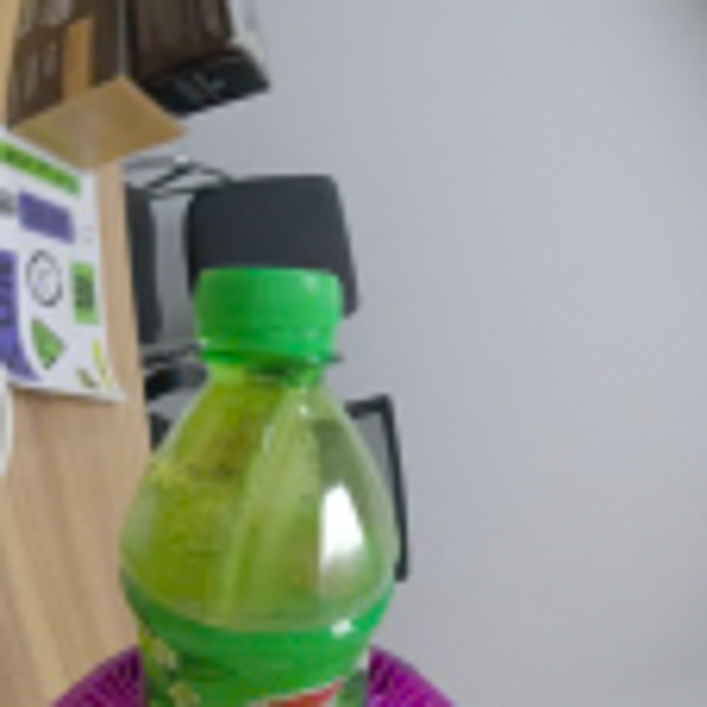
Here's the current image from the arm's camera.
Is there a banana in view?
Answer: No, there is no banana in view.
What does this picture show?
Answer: A blurry close view shows a green-capped plastic bottle in front of a purple object, with a wooden table, a sheet of stickers, boxes, dark chairs and a plain grey wall around it.
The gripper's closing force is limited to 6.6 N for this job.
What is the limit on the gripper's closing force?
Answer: The closing force is limited to 6.6 N.
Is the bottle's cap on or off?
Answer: The cap is on.
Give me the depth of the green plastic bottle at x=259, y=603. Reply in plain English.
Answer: 0.3 feet, roughly.
